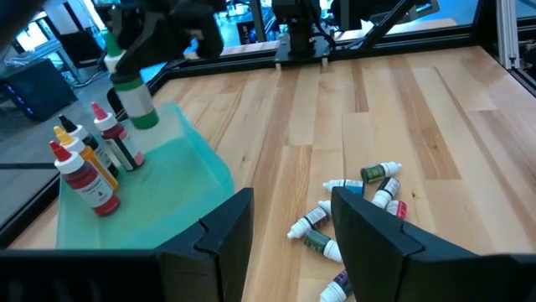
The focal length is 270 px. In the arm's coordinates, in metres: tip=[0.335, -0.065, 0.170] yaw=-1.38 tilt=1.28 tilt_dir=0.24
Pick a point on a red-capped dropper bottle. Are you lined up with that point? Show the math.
Red-capped dropper bottle: pixel (114, 133)
Spot straight below the gripper: below the picture
Offset right in the picture ≈ -0.261 m
Offset up in the picture ≈ 0.262 m
Picture right, in the arm's axes = (cos(yaw), sin(yaw)) = (cos(-1.38), sin(-1.38)) = (0.190, -0.982)
Picture up, in the arm's axes = (-sin(yaw), cos(yaw)) = (0.982, 0.190)
Move = offset right × picture right + offset up × picture up = -0.261 × (0.190, -0.982) + 0.262 × (0.982, 0.190) = (0.208, 0.306) m
Target = tip + move = (0.335, -0.065) + (0.208, 0.306) = (0.543, 0.241) m
Distance to move = √(0.208² + 0.306²) = 0.370 m
Lined up (within 0.02 m)? 0.370 ≥ 0.02, so no
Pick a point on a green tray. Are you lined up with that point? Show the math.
Green tray: pixel (179, 185)
Spot straight below the gripper: below the picture
Offset right in the picture ≈ -0.169 m
Offset up in the picture ≈ 0.212 m
Picture right, in the arm's axes = (cos(yaw), sin(yaw)) = (cos(-1.38), sin(-1.38)) = (0.190, -0.982)
Picture up, in the arm's axes = (-sin(yaw), cos(yaw)) = (0.982, 0.190)
Move = offset right × picture right + offset up × picture up = -0.169 × (0.190, -0.982) + 0.212 × (0.982, 0.190) = (0.176, 0.206) m
Target = tip + move = (0.335, -0.065) + (0.176, 0.206) = (0.511, 0.141) m
Distance to move = √(0.176² + 0.206²) = 0.271 m
Lined up (within 0.02 m)? 0.271 ≥ 0.02, so no
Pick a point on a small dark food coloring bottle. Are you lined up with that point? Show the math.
Small dark food coloring bottle: pixel (77, 131)
Spot straight below the gripper: below the picture
Offset right in the picture ≈ -0.298 m
Offset up in the picture ≈ 0.245 m
Picture right, in the arm's axes = (cos(yaw), sin(yaw)) = (cos(-1.38), sin(-1.38)) = (0.190, -0.982)
Picture up, in the arm's axes = (-sin(yaw), cos(yaw)) = (0.982, 0.190)
Move = offset right × picture right + offset up × picture up = -0.298 × (0.190, -0.982) + 0.245 × (0.982, 0.190) = (0.184, 0.339) m
Target = tip + move = (0.335, -0.065) + (0.184, 0.339) = (0.519, 0.274) m
Distance to move = √(0.184² + 0.339²) = 0.386 m
Lined up (within 0.02 m)? 0.386 ≥ 0.02, so no
